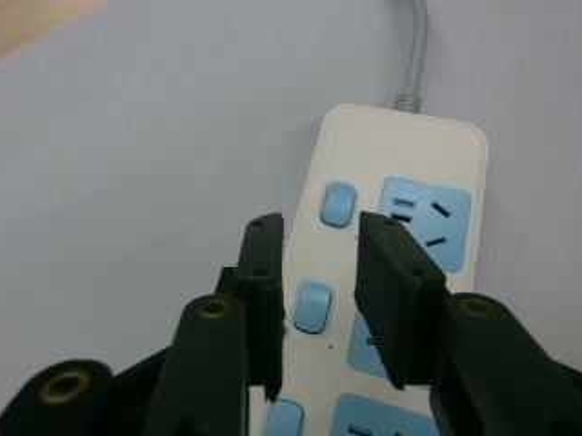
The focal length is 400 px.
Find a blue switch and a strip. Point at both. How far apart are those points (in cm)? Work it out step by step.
Blue switch: pixel (311, 306), depth ~ 14.6 cm
Strip: pixel (399, 182), depth ~ 16.1 cm
Difference across the image ~ 5.9 cm
Depth difference = 16.1 - 14.6 = 1.5 cm
Distance = sqrt(difference across the image**2 + depth difference**2) = sqrt(5.9**2 + 1.5**2) = 6.1 cm
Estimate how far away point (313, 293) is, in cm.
14.8
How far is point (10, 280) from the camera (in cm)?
19.4
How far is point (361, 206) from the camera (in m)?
0.159
